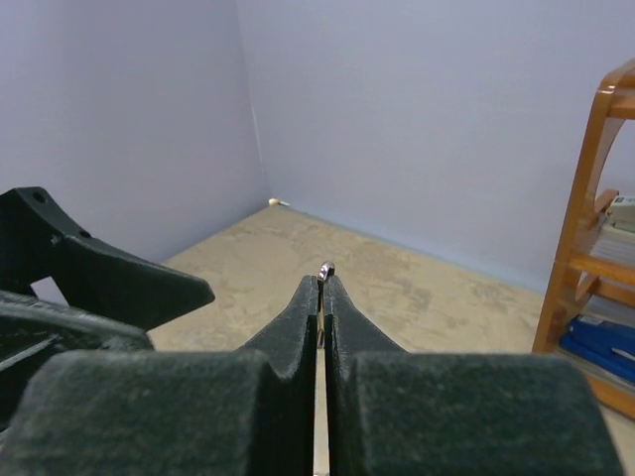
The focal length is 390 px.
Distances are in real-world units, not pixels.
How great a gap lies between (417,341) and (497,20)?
1.320 feet

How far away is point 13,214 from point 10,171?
440 millimetres

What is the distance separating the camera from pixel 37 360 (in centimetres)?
13.5

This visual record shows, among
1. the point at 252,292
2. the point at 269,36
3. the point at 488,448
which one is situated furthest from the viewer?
the point at 269,36

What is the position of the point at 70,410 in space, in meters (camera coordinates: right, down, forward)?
(-0.021, 0.014, 0.032)

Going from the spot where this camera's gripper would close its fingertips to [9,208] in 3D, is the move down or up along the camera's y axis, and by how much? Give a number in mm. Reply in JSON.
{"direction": "up", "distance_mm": 34}

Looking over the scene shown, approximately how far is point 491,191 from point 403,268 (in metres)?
0.175

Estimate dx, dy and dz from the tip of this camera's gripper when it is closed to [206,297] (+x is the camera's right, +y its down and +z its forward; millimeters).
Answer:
(-62, 14, 59)

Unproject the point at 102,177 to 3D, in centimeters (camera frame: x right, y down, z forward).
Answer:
(-36.2, -10.8, 63.2)

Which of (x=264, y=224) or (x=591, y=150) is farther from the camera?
(x=264, y=224)

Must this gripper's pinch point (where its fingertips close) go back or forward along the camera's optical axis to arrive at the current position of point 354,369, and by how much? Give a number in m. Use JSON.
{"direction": "back", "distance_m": 0.111}

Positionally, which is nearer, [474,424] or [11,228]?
[474,424]

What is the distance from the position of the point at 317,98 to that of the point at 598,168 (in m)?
0.495

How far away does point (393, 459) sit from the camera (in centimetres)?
2.9

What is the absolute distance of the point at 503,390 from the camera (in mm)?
32

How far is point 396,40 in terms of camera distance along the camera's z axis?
0.556 metres

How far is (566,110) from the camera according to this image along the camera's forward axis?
45.6 centimetres

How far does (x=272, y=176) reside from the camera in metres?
0.883

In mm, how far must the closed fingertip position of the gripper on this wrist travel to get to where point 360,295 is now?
435

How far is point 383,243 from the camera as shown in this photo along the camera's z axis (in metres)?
0.693

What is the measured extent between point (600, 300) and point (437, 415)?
588 mm

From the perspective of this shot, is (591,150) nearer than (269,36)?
Yes

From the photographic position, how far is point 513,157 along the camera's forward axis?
52.1cm

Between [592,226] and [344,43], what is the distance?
0.450 meters

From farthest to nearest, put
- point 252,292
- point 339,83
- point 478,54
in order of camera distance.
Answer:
point 339,83, point 252,292, point 478,54

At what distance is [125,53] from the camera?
607 mm

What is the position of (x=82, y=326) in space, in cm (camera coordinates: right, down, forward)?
(-8.5, 2.9, 13.6)
